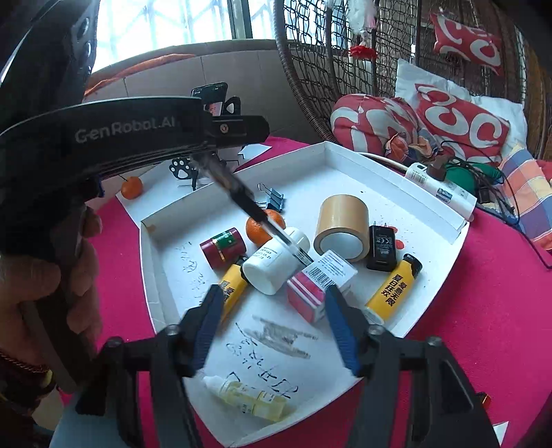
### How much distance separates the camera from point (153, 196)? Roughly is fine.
34 cm.

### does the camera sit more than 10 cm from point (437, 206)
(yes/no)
Yes.

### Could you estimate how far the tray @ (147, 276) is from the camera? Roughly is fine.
17 cm.

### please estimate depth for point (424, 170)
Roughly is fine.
26 cm.

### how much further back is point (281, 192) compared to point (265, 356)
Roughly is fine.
15 cm.

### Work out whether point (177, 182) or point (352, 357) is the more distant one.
Point (177, 182).

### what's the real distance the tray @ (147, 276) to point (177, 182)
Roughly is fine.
22 cm.

